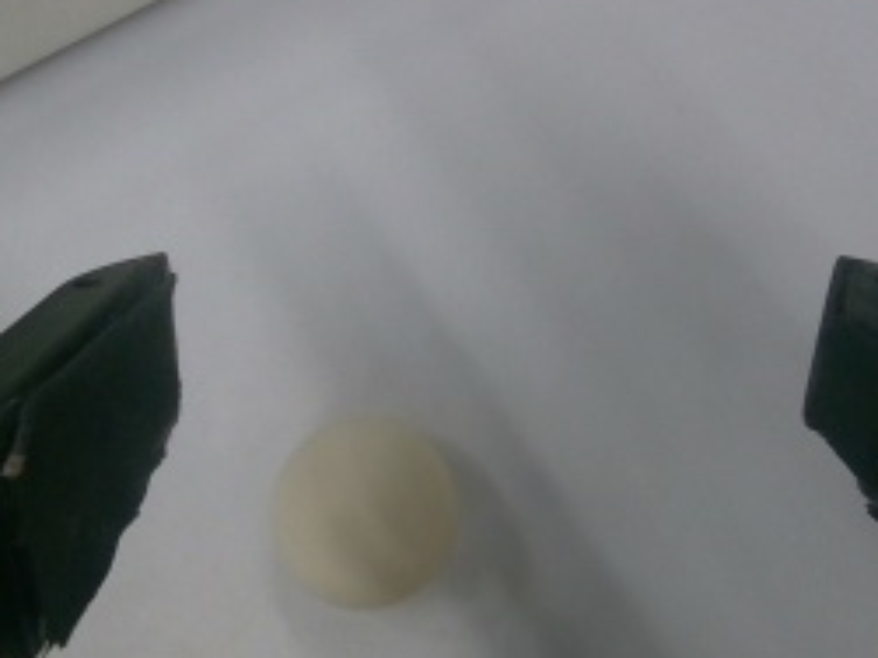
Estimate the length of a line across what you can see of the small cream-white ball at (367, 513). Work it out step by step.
Actual size ≈ 3.8 cm
Opposite edges: (367, 418), (367, 607)
Apparent size = 607 - 418 = 189 px
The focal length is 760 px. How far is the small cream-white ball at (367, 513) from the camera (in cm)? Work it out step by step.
Distance from the camera = focal length · actual size / apparent size = 760 · 3.8 / 189 = 15.3 cm
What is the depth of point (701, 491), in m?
0.18
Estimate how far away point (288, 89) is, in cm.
22.9
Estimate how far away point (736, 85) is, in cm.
22.7
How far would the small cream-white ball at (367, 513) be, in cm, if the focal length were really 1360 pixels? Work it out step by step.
Distance from the camera = focal length · actual size / apparent size = 1360 · 3.8 / 189 = 27.3 cm
